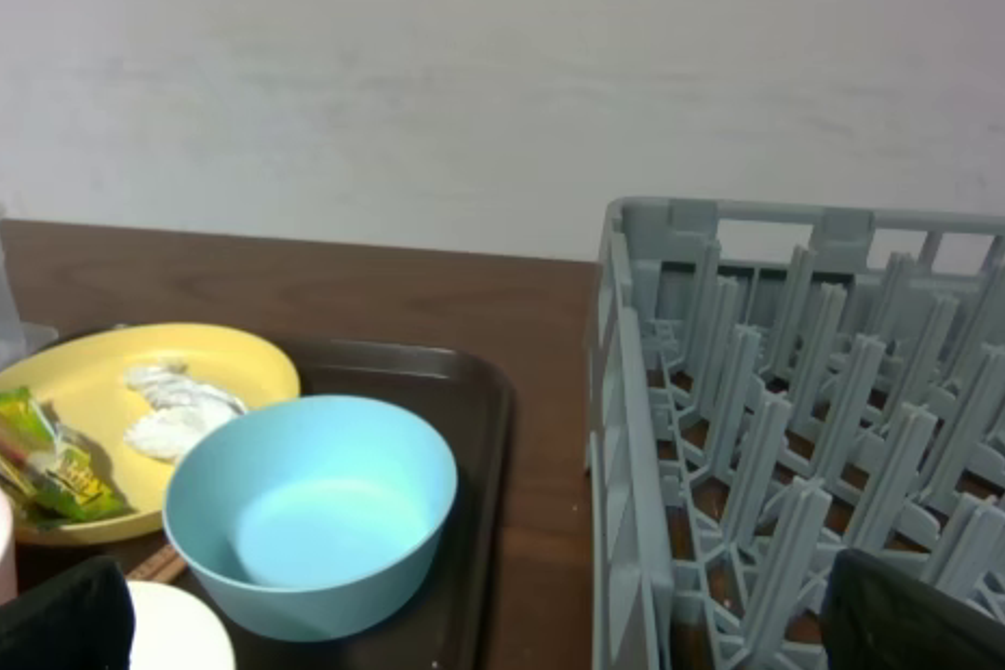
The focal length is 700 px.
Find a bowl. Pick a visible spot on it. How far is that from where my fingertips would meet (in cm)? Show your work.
Where the fingertips would meet: at (460, 617), depth ≈ 9.5 cm
Bowl: at (312, 489), depth ≈ 33.9 cm
Forward = object depth - fingertip depth = 33.9 - 9.5 = 24.4 cm
Right of the fingertips ≈ -7.2 cm
Down from the fingertips ≈ 2.8 cm
Straight-line distance = sqrt(forward^2 + right^2 + down^2) = sqrt(24.4^2 + (-7.2)^2 + 2.8^2) = 25.6 cm
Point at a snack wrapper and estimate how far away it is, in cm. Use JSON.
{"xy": [1, 435], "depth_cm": 36.0}
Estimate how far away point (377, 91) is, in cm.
55.4
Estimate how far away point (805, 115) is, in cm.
51.5
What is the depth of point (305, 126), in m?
0.578
